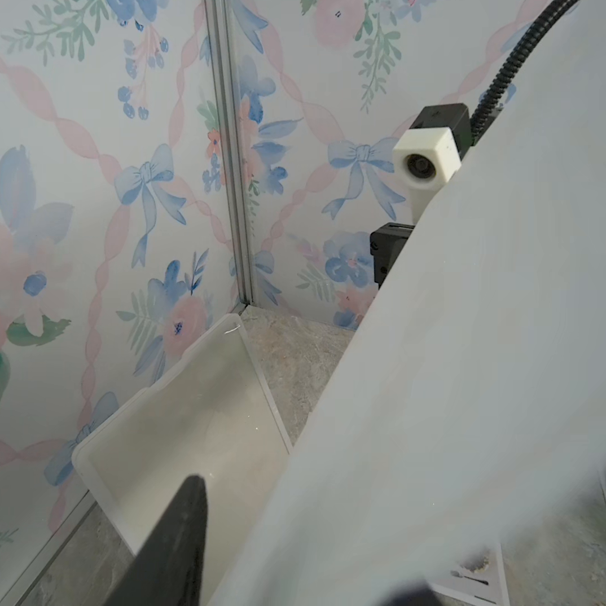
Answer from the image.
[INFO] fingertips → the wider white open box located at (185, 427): 14.3 inches
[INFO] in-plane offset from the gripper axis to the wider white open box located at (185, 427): 3.9 inches left and 9.8 inches down
